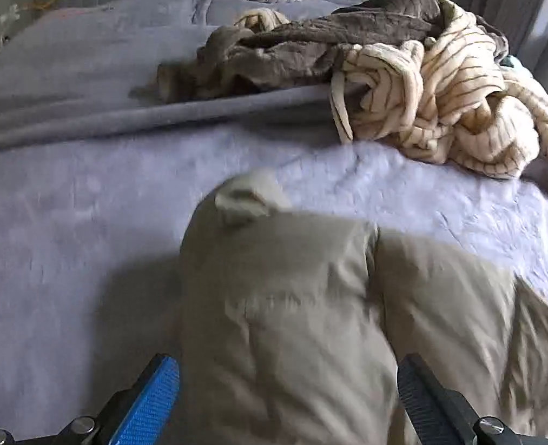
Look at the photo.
distance from camera to the lavender bedspread at (12, 277)? Answer in a sentence. Answer "unknown" if you can't see it.

Its depth is about 0.257 m.

Camera-to-point at (421, 421) range? Answer in a sentence.

It's about 0.079 m away.

Would the point at (457, 220) be farther from the viewpoint than the point at (396, 434)?

Yes.

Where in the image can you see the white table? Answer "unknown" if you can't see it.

unknown

